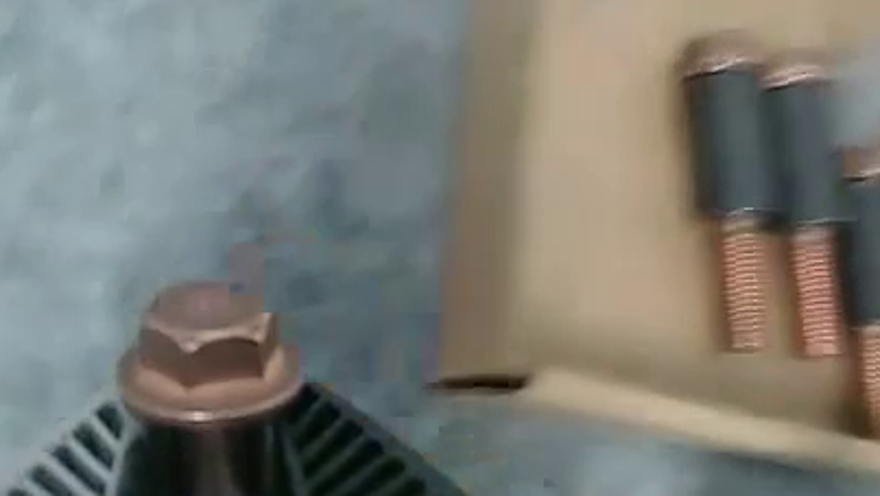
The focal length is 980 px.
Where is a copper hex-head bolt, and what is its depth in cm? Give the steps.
Location: (732, 180)
Opposite edges: (717, 34), (749, 349)
Apparent span = √((749 - 717)² + (349 - 34)²) = 317 px
Physical span ≈ 7.8 cm
Distance from the camera = focal length · physical span / apparent span = 980 · 7.8 / 317 = 24.1 cm
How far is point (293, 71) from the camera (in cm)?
22.1
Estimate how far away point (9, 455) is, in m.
0.19
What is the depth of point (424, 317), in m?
0.21
